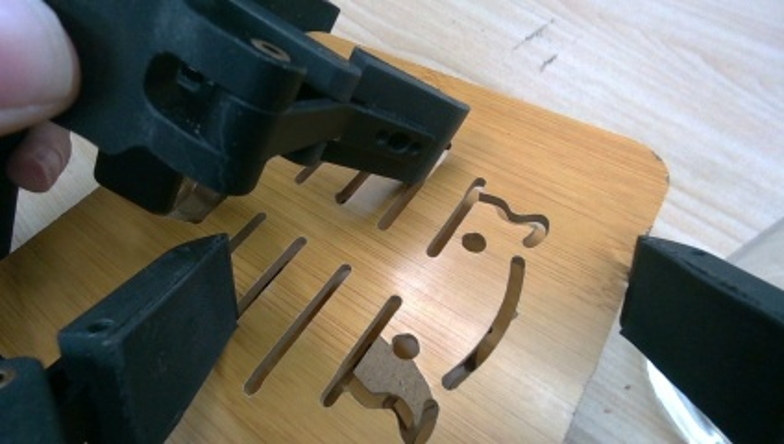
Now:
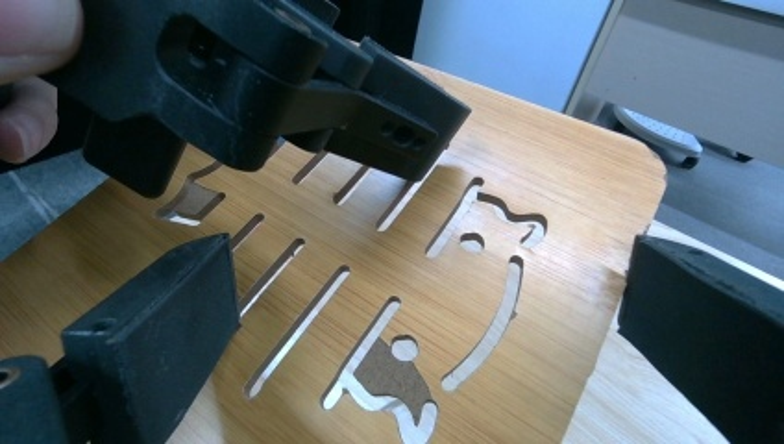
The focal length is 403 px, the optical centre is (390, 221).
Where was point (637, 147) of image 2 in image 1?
moved
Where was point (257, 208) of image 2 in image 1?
moved
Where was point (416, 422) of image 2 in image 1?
moved
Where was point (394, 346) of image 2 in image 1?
moved
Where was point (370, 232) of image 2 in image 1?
moved
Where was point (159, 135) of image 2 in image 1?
moved
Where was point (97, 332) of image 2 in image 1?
on the gripper
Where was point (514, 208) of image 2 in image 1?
moved
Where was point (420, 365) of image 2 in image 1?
moved
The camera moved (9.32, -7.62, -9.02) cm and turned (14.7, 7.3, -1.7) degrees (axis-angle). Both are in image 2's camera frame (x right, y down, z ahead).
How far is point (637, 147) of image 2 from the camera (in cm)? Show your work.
Same point in image 1: it moved, so can't triangulate
Depth by eye ≈ 10.0 cm
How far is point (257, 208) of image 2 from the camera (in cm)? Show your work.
Same point in image 1: it moved, so can't triangulate
Depth by eye ≈ 10.5 cm
